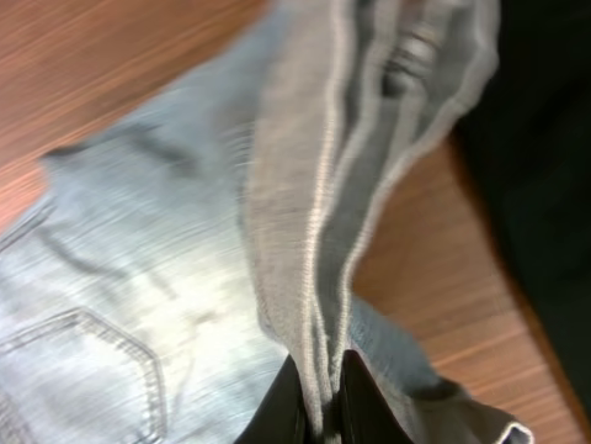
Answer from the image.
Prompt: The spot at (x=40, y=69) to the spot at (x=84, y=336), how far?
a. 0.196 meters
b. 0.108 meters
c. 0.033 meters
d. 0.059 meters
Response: a. 0.196 meters

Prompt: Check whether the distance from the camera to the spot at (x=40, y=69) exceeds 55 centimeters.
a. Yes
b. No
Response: b. No

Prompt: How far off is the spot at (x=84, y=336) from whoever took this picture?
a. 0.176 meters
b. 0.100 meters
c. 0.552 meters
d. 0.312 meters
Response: d. 0.312 meters

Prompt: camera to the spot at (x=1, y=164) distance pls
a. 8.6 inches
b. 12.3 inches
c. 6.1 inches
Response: b. 12.3 inches

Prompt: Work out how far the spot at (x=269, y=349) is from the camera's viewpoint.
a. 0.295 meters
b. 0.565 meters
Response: a. 0.295 meters

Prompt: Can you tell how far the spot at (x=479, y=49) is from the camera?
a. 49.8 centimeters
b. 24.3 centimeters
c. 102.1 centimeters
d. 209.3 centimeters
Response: b. 24.3 centimeters

